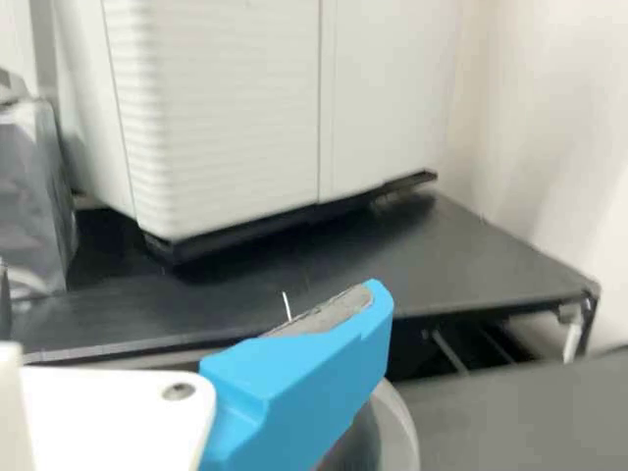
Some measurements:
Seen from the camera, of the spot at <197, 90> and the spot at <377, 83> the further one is the spot at <377, 83>.
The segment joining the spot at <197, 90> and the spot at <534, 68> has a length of 11.5 in.
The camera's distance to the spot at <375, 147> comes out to 14.3 in.
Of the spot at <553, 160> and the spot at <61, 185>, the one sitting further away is the spot at <553, 160>.
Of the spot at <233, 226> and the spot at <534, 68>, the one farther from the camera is the spot at <534, 68>.
